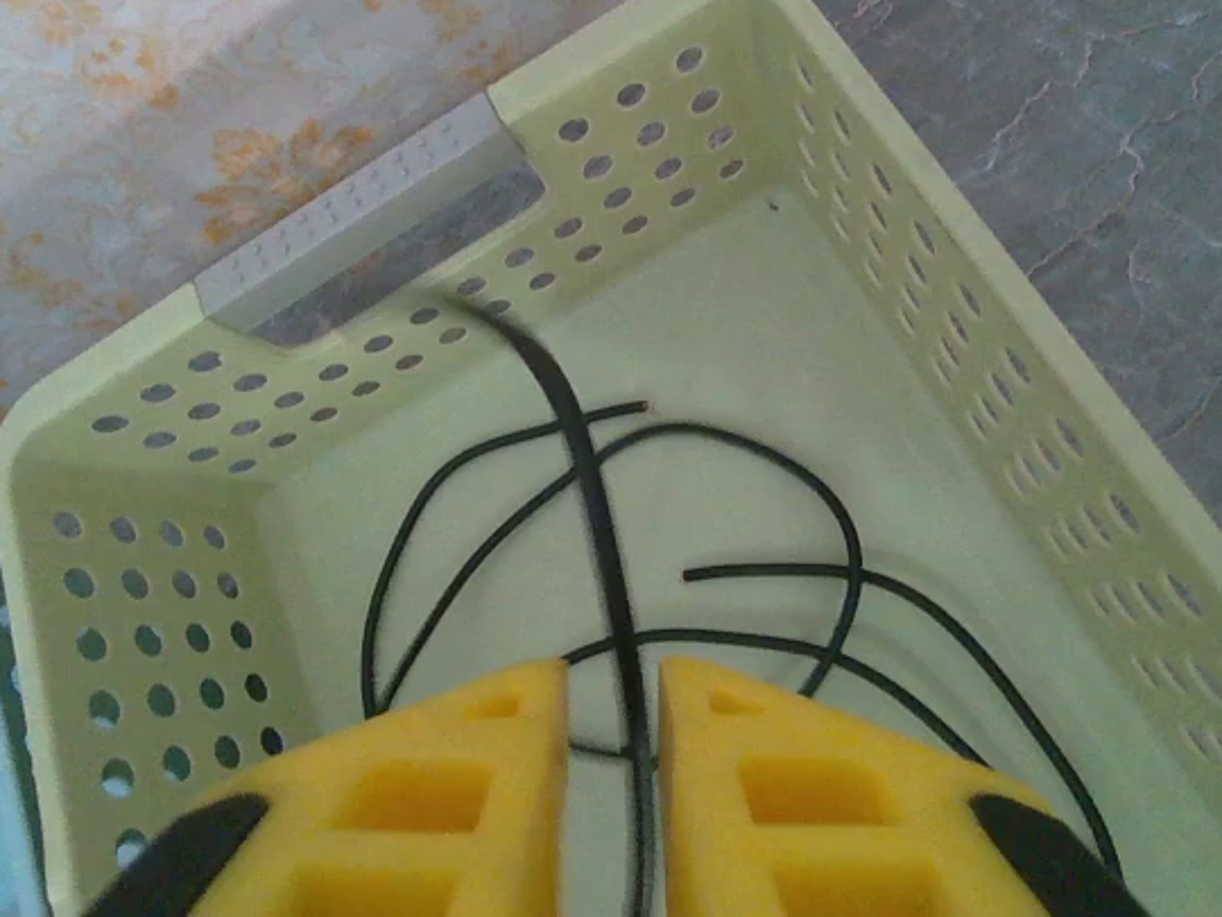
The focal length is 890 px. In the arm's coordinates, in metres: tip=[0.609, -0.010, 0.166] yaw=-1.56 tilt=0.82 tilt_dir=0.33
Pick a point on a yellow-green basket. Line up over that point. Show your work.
Yellow-green basket: pixel (745, 250)
Going straight down, the gripper lands at: (793, 673)
Error right in the picture ≈ -0.006 m
Error up in the picture ≈ 0.111 m
Picture right, in the arm's axes = (cos(yaw), sin(yaw)) = (cos(-1.56), sin(-1.56)) = (0.011, -1.000)
Picture up, in the arm's axes = (-sin(yaw), cos(yaw)) = (1.000, 0.011)
Move = error right × picture right + error up × picture up = -0.006 × (0.011, -1.000) + 0.111 × (1.000, 0.011) = (0.111, 0.007) m
Target = tip + move = (0.609, -0.010) + (0.111, 0.007) = (0.720, -0.003) m
Length of the move = √(0.111² + 0.007²) = 0.111 m
Lined up before the move (within 0.02 m)? 0.111 ≥ 0.02, so no
